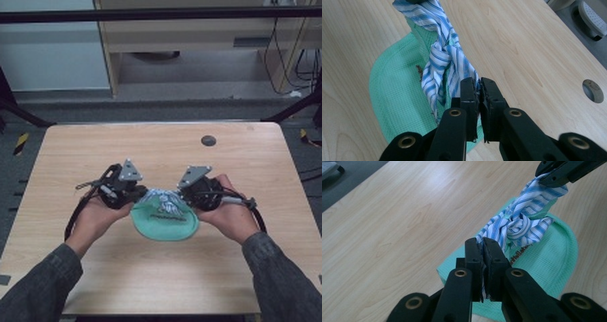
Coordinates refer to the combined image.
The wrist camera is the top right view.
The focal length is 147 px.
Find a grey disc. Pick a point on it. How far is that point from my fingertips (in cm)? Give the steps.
Where the fingertips would meet: at (475, 88), depth ≈ 11.2 cm
Grey disc: at (593, 90), depth ≈ 28.5 cm
Ahead = object depth - fingertip depth = 28.5 - 11.2 = 17.3 cm
Right of the fingertips ≈ 24.6 cm
Down from the fingertips ≈ 1.4 cm
Straight-line distance = √(ahead² + right² + down²) = √(17.3² + 24.6² + 1.4²) = 30.1 cm
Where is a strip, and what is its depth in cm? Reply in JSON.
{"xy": [443, 57], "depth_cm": 10.0}
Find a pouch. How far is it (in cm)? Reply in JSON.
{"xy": [394, 87], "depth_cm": 18.7}
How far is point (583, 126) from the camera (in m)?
0.242
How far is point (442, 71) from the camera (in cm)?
10.3
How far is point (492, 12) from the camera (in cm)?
29.7
